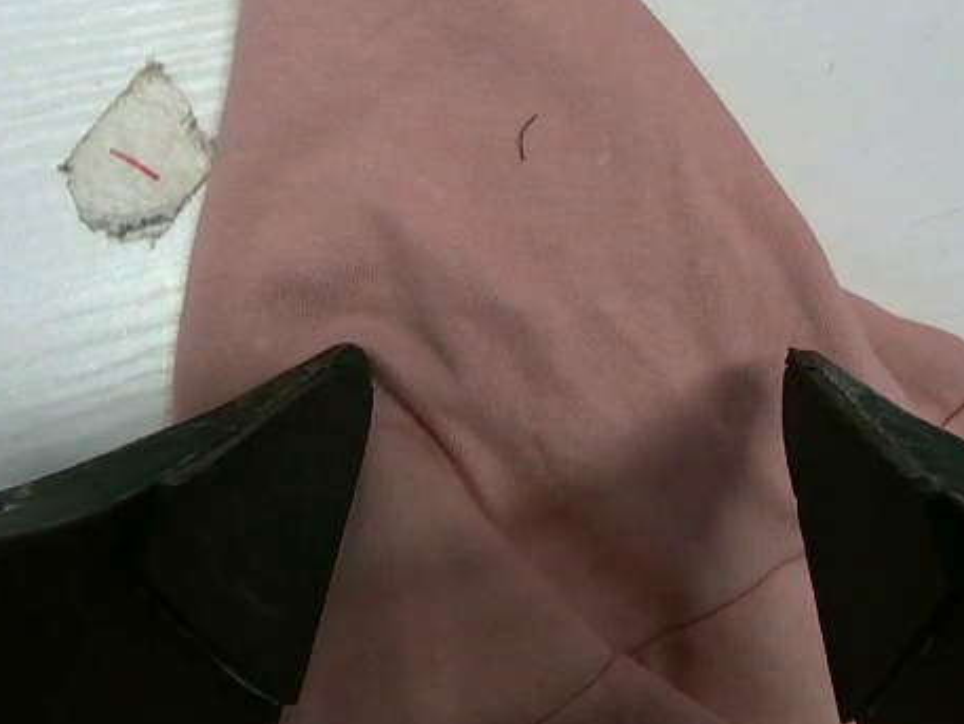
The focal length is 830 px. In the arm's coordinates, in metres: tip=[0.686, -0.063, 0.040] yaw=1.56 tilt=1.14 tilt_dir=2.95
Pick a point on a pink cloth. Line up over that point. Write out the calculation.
Pink cloth: at (576, 296)
Spot straight below the gripper: (559, 370)
Gap right in the picture ≈ 0.004 m
Gap up in the picture ≈ 0.015 m
Picture right, in the arm's axes = (cos(yaw), sin(yaw)) = (cos(1.56), sin(1.56)) = (0.011, 1.000)
Picture up, in the arm's axes = (-sin(yaw), cos(yaw)) = (-1.000, 0.011)
Move = gap right × picture right + gap up × picture up = 0.004 × (0.011, 1.000) + 0.015 × (-1.000, 0.011) = (-0.015, 0.004) m
Target = tip + move = (0.686, -0.063) + (-0.015, 0.004) = (0.671, -0.059) m
Length of the move = √((-0.015)² + 0.004²) = 0.016 m
Lined up to begin with (within 0.02 m)? 0.016 < 0.02, so yes
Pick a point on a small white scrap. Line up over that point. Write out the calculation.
Small white scrap: at (136, 169)
Spot straight below the gripper: (559, 370)
Gap right in the picture ≈ -0.076 m
Gap up in the picture ≈ 0.033 m
Picture right, in the arm's axes = (cos(yaw), sin(yaw)) = (cos(1.56), sin(1.56)) = (0.011, 1.000)
Picture up, in the arm's axes = (-sin(yaw), cos(yaw)) = (-1.000, 0.011)
Move = gap right × picture right + gap up × picture up = -0.076 × (0.011, 1.000) + 0.033 × (-1.000, 0.011) = (-0.034, -0.076) m
Target = tip + move = (0.686, -0.063) + (-0.034, -0.076) = (0.652, -0.139) m
Length of the move = √((-0.034)² + (-0.076)²) = 0.083 m
Lined up to begin with (within 0.02 m)? 0.083 ≥ 0.02, so no
